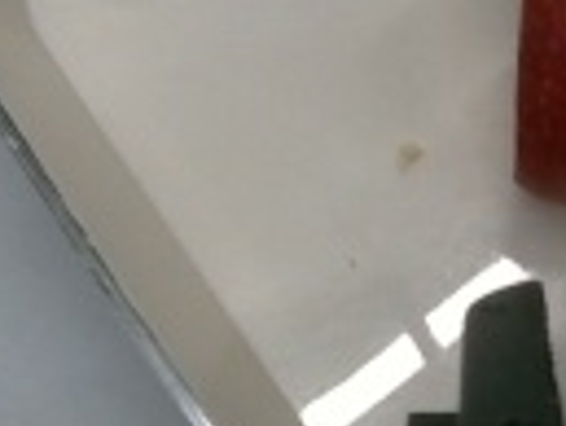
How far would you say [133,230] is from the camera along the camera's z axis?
0.424 feet

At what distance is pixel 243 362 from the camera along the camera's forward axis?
123mm

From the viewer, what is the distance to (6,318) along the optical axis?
135mm

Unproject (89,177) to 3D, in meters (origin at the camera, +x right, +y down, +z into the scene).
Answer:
(-0.024, -0.004, 0.130)

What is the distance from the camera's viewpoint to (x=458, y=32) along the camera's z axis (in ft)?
0.444

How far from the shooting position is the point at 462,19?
136 millimetres

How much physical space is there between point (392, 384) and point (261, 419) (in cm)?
1.7

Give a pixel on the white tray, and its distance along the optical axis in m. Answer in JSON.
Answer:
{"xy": [98, 243], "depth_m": 0.117}

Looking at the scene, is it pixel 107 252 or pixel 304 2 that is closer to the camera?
pixel 107 252

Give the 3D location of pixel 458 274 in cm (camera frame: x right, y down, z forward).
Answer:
(2.3, 0.8, 12.3)

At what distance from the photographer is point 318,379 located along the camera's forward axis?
122 mm

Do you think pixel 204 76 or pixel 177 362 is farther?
pixel 204 76

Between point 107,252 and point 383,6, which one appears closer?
point 107,252

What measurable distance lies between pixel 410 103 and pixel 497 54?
0.014m

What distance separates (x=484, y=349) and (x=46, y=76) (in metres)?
0.080

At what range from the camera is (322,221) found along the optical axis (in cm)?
12.9

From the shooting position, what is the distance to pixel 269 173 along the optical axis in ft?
0.436

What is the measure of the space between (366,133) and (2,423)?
0.060 m
